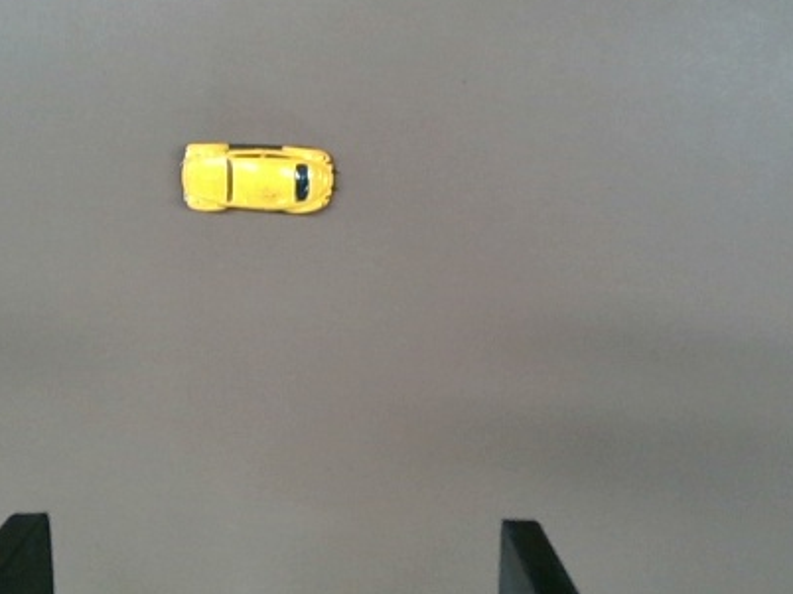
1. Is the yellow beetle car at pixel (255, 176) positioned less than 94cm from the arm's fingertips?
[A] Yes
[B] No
A
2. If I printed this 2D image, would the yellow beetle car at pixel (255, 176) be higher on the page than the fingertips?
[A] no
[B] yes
B
